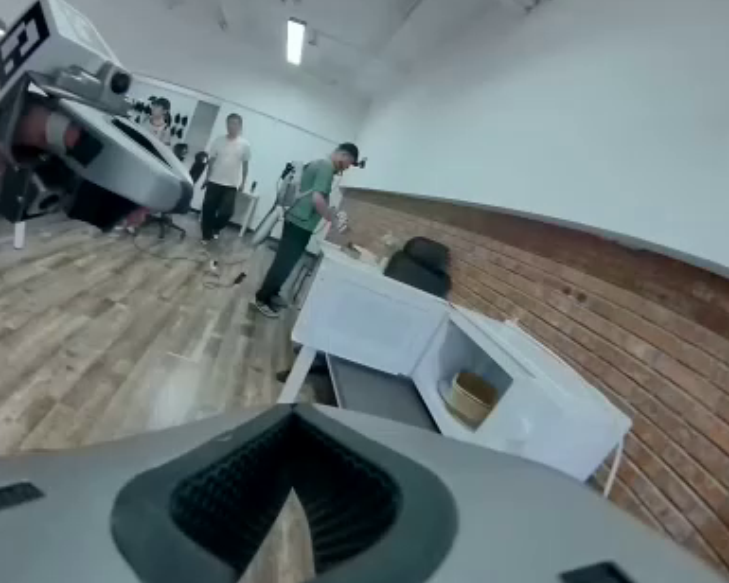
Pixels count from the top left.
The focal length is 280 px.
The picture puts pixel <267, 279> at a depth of 7.5 ft.
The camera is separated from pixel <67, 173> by 0.4 ft.
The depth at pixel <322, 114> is 14.0 ft.
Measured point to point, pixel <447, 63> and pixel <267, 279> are 8.4 ft apart.
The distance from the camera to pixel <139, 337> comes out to 4.3 ft.
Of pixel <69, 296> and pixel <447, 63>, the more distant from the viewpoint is pixel <447, 63>.
